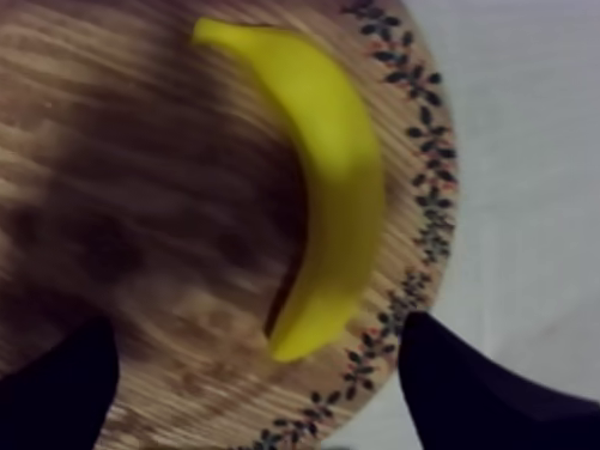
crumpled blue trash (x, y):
Can't see any crumpled blue trash.
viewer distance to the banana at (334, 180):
17.4 cm.
